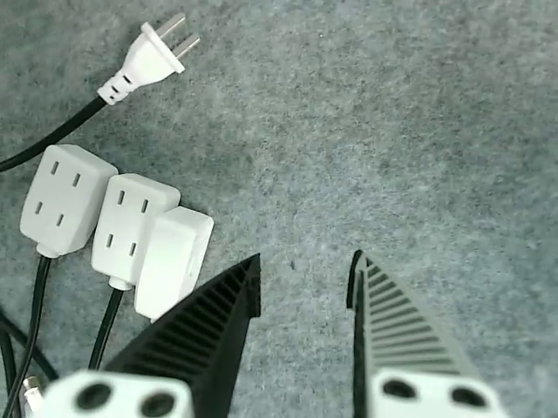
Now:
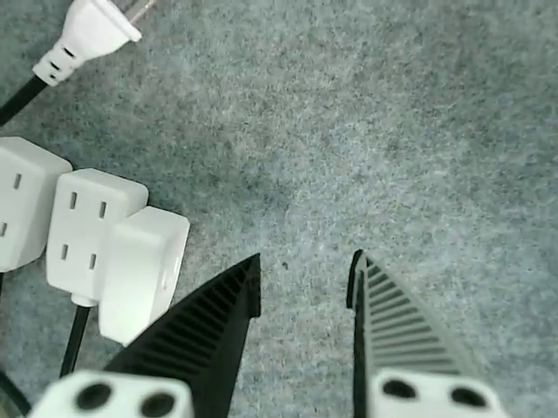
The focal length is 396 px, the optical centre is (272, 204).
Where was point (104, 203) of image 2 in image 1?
[146, 200]
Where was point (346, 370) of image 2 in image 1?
[341, 356]
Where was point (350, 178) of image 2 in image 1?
[349, 190]
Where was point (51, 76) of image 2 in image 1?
[111, 97]
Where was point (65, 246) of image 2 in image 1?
[111, 235]
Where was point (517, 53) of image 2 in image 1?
[485, 93]
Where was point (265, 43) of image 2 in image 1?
[283, 78]
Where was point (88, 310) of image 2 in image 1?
[121, 294]
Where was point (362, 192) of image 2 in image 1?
[358, 201]
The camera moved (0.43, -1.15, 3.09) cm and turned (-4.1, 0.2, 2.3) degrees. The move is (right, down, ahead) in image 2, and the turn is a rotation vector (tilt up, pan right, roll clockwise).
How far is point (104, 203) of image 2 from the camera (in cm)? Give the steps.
Same point in image 1: (146, 200)
Lens distortion: small
With the camera's turn undone = (146, 200) rotated by (4.1, -0.2, -2.3) degrees = (143, 177)
Parallax in x = 143 − 104 = 39 px
Pixels from centre = 143 − 272 = -129 px
Depth = (focal length × move right − pixels from centre × move ahead) / parallax = (396 × 0.43 − (-129) × 3.09) / 39 = (170.28 − (-398.61)) / 39 = 568.89 / 39 = 14.6 cm
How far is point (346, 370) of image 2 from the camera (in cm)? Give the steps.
Same point in image 1: (341, 356)
Lens distortion: small
With the camera's turn undone = (341, 356) rotated by (4.1, -0.2, -2.3) degrees = (343, 321)
Parallax in y = 321 − 370 = -49 px
Pixels from centre = 321 − 204 = 117 px
Depth = (focal length × move down − pixels from centre × move ahead) / parallax = (396 × (-1.15) − 117 × 3.09) / (-49) = (-455.4 − 361.53) / (-49) = -816.93 / (-49) = 16.7 cm
